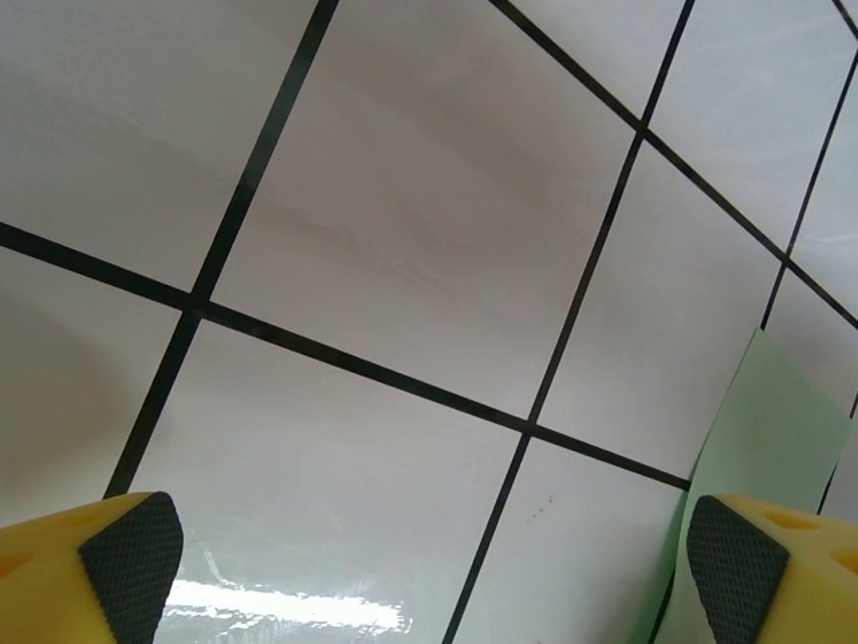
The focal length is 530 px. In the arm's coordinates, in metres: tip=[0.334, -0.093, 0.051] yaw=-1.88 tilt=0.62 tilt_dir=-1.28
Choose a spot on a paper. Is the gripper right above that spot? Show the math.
Paper: pixel (775, 443)
Spot straight below the gripper: (344, 445)
Error right in the picture ≈ 0.198 m
Error up in the picture ≈ -0.034 m
Picture right, in the arm's axes = (cos(yaw), sin(yaw)) = (cos(-1.88), sin(-1.88)) = (-0.304, -0.953)
Picture up, in the arm's axes = (-sin(yaw), cos(yaw)) = (0.953, -0.304)
Move = error right * picture right + error up * picture up = 0.198 * (-0.304, -0.953) + (-0.034) * (0.953, -0.304) = (-0.093, -0.178) m
Goal = tip + move = (0.334, -0.093) + (-0.093, -0.178) = (0.241, -0.271) m
Length of the move = sqrt((-0.093)^2 + (-0.178)^2) = 0.201 m
Lined up (within 0.02 m)? 0.201 >= 0.02, so no
